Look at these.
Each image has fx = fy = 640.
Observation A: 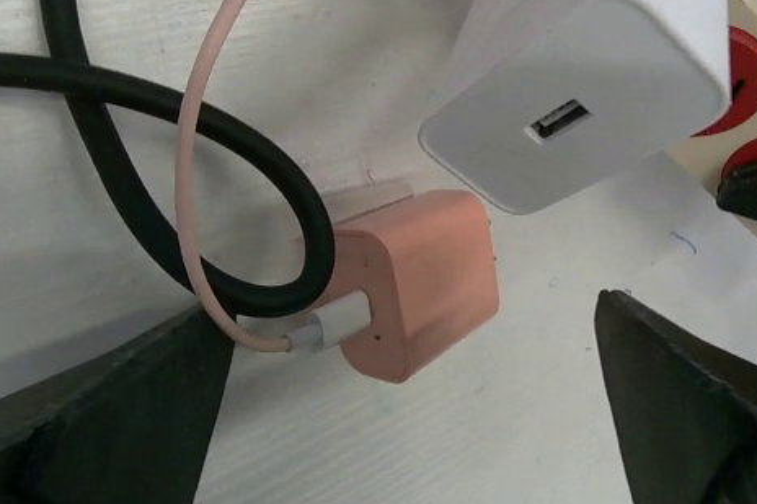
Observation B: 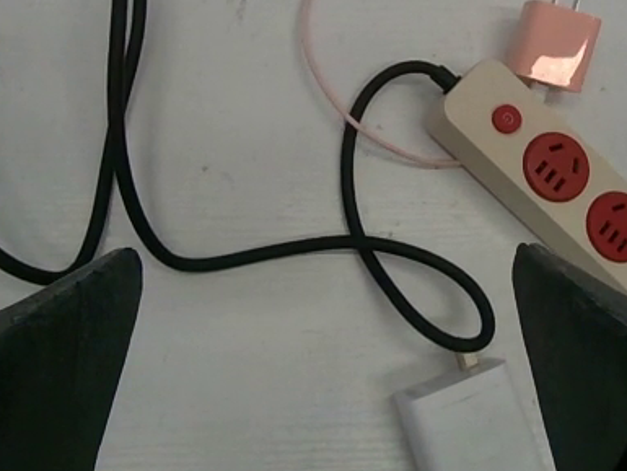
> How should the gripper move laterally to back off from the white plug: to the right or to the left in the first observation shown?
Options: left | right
left
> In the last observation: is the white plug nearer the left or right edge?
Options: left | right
right
